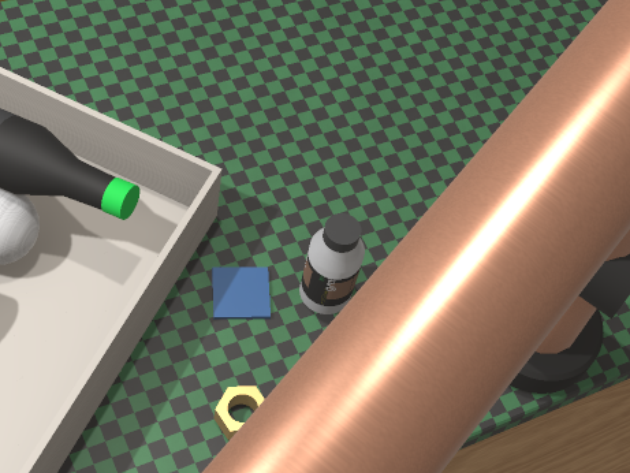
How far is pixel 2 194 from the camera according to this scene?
0.986m

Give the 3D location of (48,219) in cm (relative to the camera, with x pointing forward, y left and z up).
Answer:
(105.4, 23.1, 1.5)

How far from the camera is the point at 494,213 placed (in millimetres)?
429

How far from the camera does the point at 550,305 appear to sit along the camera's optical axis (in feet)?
1.417

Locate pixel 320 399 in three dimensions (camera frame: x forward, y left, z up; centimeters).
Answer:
(40.5, -0.2, -5.6)

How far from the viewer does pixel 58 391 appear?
0.973m

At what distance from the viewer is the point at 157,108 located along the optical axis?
113.4 cm

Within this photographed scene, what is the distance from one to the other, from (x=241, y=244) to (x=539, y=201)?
2.152 feet

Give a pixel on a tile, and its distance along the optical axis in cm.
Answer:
(241, 293), 103.8 cm

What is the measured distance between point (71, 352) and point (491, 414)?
0.356 m

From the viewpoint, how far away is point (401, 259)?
434 millimetres

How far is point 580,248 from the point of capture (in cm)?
43.5

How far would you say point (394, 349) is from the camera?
1.343 feet
